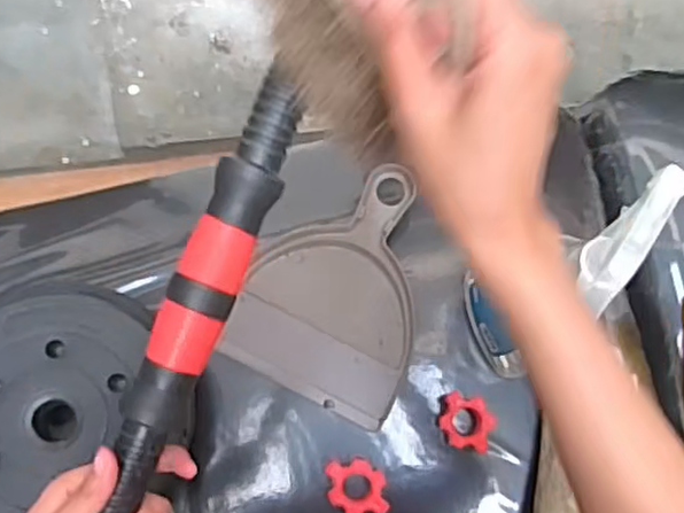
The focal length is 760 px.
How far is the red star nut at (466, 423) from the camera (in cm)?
61.3
